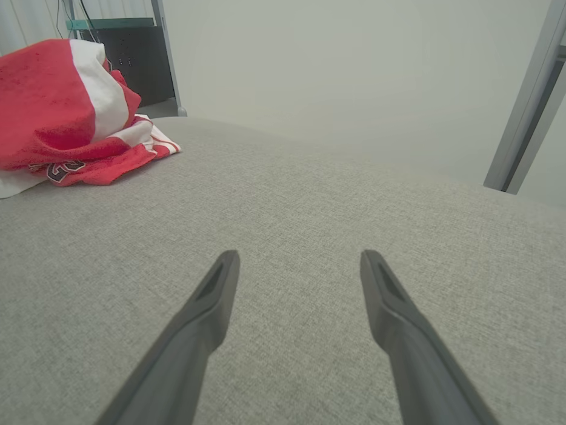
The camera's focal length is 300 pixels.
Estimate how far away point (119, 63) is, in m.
1.704
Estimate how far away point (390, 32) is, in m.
0.552
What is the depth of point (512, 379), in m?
0.126
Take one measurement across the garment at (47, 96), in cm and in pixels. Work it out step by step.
Actual size ≈ 13.6 cm
Edges: (40, 41), (59, 186)
Size in the image = √((59 - 40)² + (186 - 41)²) = 146 px
